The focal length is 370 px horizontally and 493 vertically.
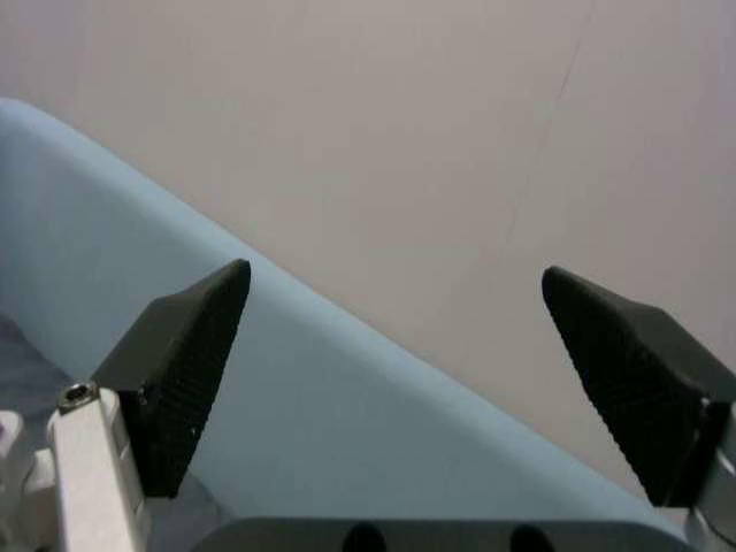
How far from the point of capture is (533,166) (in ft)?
1.443

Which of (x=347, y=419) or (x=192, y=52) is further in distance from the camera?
(x=192, y=52)

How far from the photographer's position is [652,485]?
3.23 inches

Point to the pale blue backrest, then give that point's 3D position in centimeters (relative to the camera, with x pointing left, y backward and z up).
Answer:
(345, 403), at (1.9, -36.2, -9.2)

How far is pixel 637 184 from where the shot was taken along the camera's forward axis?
0.418 metres

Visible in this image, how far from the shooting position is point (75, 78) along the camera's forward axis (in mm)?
565

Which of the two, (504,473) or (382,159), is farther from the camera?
(382,159)

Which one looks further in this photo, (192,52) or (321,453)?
(192,52)

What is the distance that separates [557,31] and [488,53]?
3.16 inches

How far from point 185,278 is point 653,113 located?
1.782ft

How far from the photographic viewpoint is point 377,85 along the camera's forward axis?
1.571 feet

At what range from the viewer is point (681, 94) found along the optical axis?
0.411 m

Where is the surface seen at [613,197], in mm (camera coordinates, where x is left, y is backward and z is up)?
(-285, -422, 69)

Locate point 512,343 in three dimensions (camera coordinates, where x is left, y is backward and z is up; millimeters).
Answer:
(-175, -439, -58)

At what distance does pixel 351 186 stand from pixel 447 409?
246 mm

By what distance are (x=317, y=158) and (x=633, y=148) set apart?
37.5cm

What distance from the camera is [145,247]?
416 mm

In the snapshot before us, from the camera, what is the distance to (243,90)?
51.5cm
